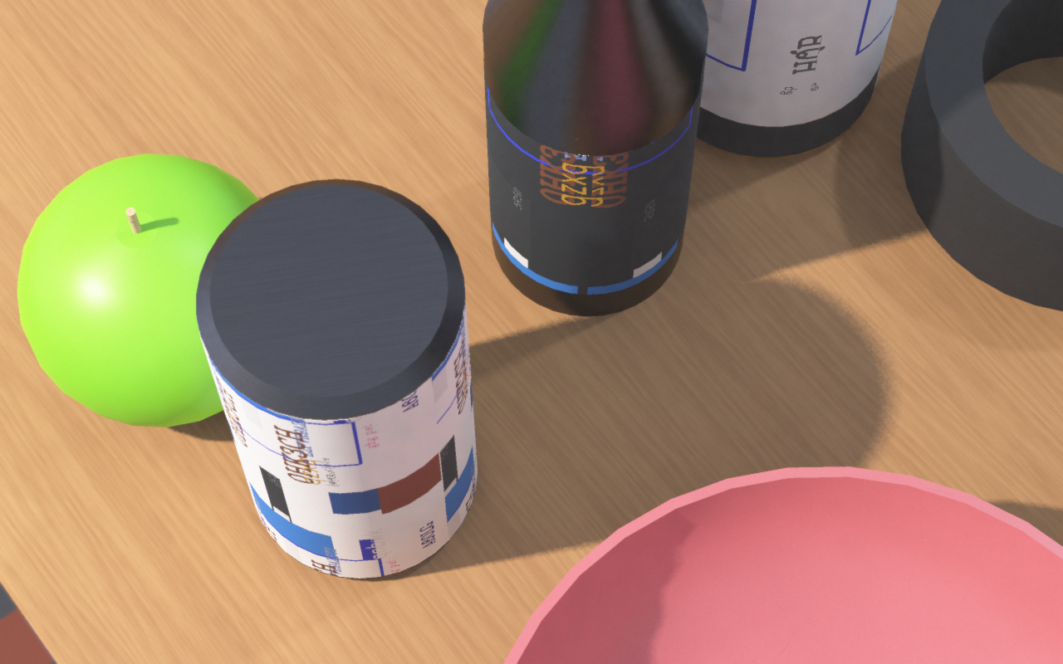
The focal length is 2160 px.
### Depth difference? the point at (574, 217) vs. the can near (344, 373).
8.7 cm

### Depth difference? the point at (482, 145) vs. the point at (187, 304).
9.9 cm

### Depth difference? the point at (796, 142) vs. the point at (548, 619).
10.3 cm

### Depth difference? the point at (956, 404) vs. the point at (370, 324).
12.4 cm

